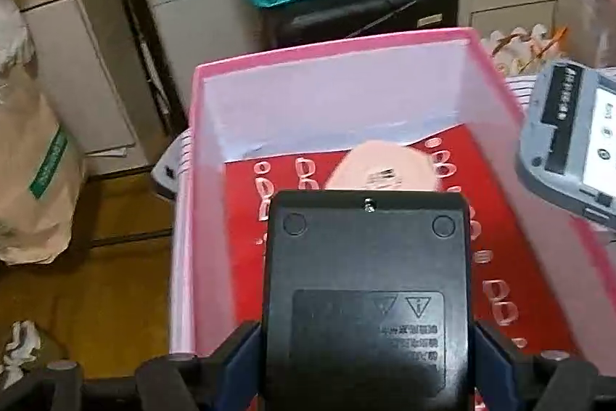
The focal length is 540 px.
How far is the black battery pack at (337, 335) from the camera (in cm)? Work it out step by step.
True size: about 5.7 cm
Edges: (265, 335), (468, 335)
Apparent size = 468 - 265 = 203 px
Depth = focal length * true size / apparent size = 540 * 5.7 / 203 = 15.2 cm
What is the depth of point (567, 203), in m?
0.149
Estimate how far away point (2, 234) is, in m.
0.911
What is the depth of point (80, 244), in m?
1.222
